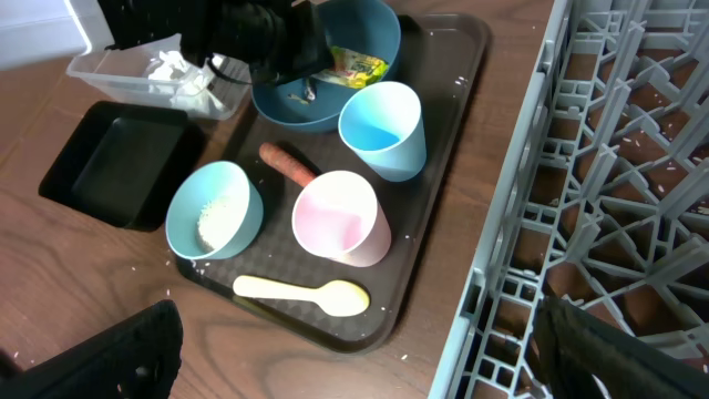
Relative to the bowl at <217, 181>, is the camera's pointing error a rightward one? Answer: yes
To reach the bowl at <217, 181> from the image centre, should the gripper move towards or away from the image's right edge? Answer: away from
